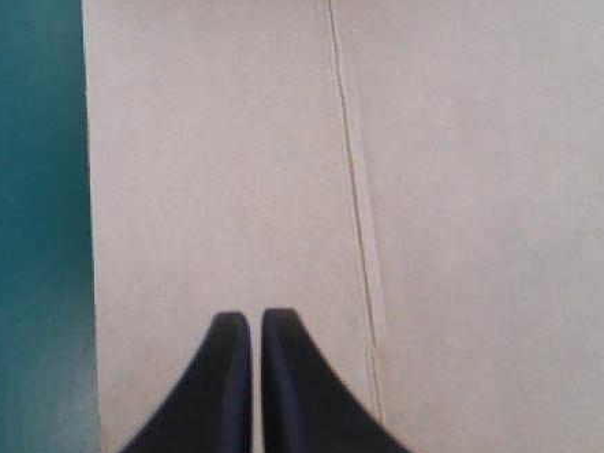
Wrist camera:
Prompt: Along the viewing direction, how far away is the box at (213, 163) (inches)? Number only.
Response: 10.8

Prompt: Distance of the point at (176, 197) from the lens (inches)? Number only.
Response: 10.7

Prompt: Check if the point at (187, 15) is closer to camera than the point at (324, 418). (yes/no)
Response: no

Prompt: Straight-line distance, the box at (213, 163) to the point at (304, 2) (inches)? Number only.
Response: 3.0

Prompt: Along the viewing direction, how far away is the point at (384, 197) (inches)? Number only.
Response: 10.4

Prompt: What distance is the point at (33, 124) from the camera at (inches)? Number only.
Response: 11.4

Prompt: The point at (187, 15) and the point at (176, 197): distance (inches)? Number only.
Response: 3.1

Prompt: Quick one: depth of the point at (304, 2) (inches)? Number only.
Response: 10.9

